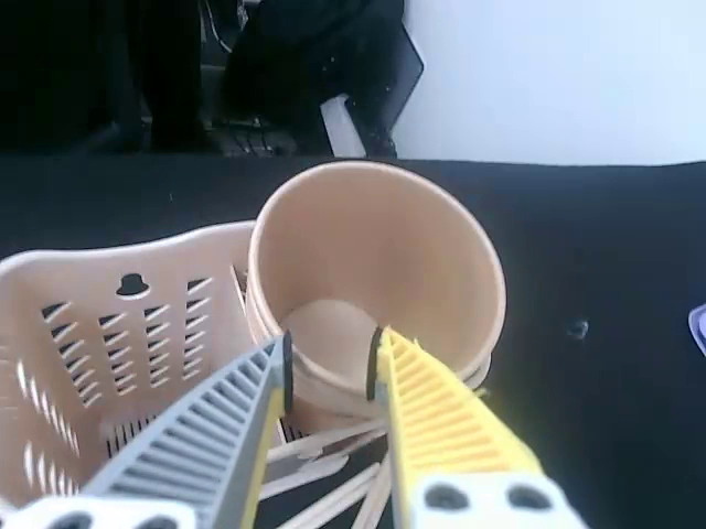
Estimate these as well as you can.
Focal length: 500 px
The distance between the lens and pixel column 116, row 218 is 33 cm.
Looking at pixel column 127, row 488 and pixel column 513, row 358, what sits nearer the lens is pixel column 127, row 488.
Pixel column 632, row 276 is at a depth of 43 cm.
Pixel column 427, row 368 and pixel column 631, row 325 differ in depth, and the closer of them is pixel column 427, row 368.
